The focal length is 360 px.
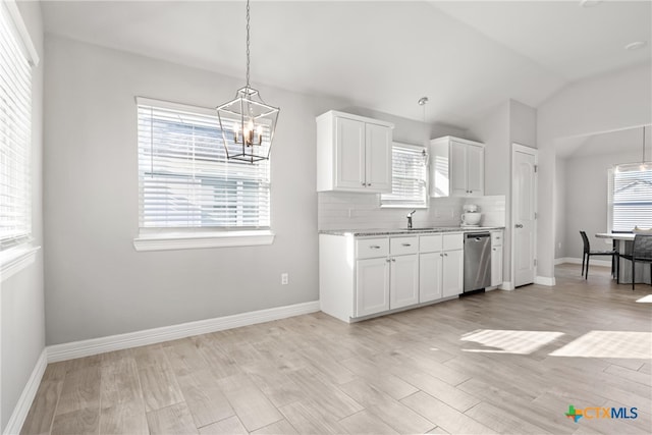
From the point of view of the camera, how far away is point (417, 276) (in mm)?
4234

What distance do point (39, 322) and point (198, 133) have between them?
6.47ft

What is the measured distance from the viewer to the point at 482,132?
5707mm

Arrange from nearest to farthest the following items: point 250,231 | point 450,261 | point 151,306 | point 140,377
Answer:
1. point 140,377
2. point 151,306
3. point 250,231
4. point 450,261

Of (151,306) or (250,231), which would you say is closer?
(151,306)

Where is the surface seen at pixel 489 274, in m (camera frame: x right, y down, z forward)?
(2.36, 0.82, 5.16)

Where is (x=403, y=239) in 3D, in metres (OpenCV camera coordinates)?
(0.90, 0.26, 4.10)

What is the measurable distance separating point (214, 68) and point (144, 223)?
1609 millimetres

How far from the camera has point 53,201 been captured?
278cm

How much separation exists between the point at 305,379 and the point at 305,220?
196cm

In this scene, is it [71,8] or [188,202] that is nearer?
[71,8]

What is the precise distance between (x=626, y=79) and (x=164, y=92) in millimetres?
5910

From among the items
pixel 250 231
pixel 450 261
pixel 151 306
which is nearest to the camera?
pixel 151 306

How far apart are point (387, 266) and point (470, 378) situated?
1.63 m

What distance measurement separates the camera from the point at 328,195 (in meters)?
4.27

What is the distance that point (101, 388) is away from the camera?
2.37 meters

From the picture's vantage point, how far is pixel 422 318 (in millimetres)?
3900

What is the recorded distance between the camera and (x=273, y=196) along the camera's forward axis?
3885 millimetres

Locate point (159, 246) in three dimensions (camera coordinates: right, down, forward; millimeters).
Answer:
(-1496, 256, 3205)

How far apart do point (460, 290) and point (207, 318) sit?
3216 millimetres

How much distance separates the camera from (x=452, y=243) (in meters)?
4.64

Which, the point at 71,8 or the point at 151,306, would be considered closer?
the point at 71,8

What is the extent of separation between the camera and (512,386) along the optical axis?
2.35m
